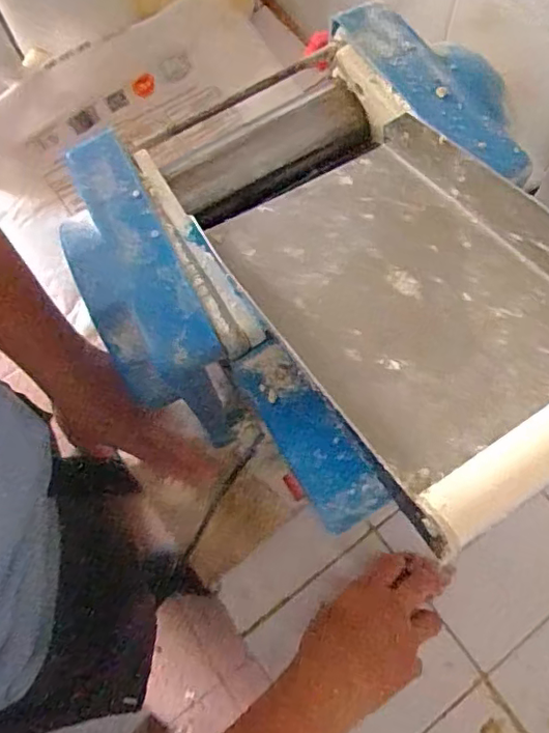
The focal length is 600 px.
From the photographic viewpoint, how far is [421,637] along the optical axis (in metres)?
0.480

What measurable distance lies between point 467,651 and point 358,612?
14.7 centimetres

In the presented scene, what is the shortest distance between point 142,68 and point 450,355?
58.8cm

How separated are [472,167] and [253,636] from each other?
43.1cm

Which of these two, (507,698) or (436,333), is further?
(507,698)

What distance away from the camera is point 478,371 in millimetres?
317

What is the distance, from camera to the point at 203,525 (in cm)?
56.2

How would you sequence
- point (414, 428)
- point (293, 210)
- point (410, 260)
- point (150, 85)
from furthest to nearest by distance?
point (150, 85), point (293, 210), point (410, 260), point (414, 428)

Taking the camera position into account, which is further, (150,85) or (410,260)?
(150,85)

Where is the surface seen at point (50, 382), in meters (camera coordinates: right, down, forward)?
(-0.183, 0.011, 0.509)

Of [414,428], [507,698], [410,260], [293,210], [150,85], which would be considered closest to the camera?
[414,428]

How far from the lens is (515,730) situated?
513mm

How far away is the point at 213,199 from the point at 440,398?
0.224 m

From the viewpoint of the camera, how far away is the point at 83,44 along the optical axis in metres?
0.619

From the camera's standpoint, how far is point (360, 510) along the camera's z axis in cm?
35.0

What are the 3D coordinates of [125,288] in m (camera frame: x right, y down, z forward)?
(-0.090, -0.048, 0.369)

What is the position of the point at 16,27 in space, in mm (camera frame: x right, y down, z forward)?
(-266, -350, 611)

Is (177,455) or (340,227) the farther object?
(177,455)

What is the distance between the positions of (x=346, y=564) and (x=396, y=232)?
318 mm

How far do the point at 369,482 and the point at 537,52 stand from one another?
14.03 inches

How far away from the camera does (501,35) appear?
45.9 centimetres

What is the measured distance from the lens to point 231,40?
2.265ft

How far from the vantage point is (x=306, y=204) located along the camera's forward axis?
404 millimetres
